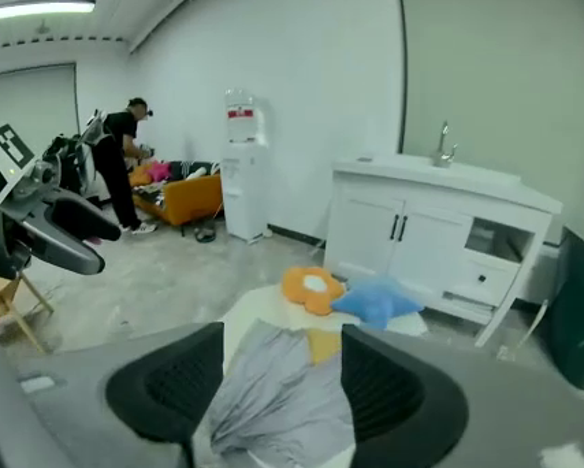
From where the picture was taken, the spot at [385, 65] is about 1.0 m away.
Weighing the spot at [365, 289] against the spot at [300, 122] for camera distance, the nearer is the spot at [365, 289].
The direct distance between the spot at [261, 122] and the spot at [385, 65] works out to 1.0 m.
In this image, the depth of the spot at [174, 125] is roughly 2.3 m.
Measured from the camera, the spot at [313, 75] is 1.2 m away.
